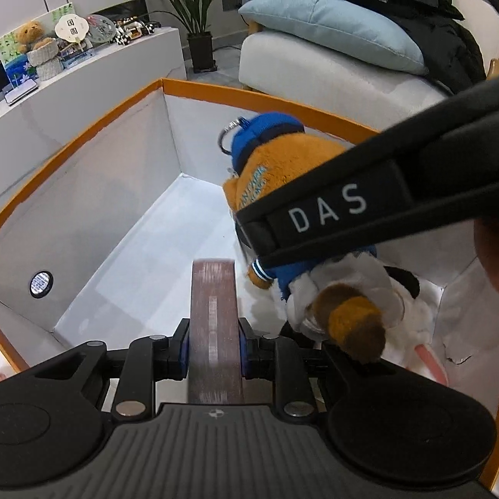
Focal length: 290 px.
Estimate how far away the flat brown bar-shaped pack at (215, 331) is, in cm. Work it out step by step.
True size ≈ 2.0 cm
Opposite edges: (190, 331), (238, 331)
Size in the image = 238 - 190 = 48 px
Depth = focal length · true size / size in the image = 290 · 2.0 / 48 = 12.1 cm
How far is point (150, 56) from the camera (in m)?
1.04
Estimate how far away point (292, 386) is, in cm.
6.9
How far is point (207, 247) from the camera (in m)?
0.25
